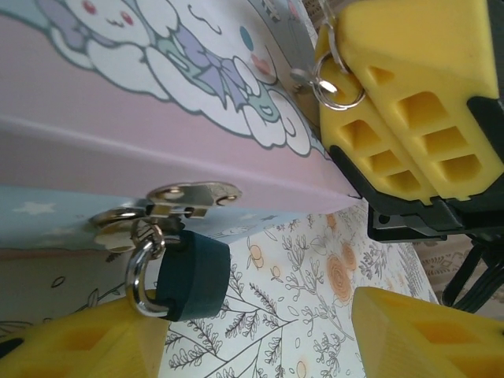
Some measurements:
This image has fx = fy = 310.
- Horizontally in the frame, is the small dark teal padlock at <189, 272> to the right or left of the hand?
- Left
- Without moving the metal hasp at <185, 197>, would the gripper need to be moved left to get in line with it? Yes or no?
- Yes
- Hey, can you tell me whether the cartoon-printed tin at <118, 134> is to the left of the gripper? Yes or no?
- Yes
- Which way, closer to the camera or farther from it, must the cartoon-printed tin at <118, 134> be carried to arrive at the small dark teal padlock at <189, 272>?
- Farther
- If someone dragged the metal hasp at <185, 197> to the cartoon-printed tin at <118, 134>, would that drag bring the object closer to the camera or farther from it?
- Closer
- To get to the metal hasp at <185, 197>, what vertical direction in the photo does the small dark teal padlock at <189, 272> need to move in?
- Up
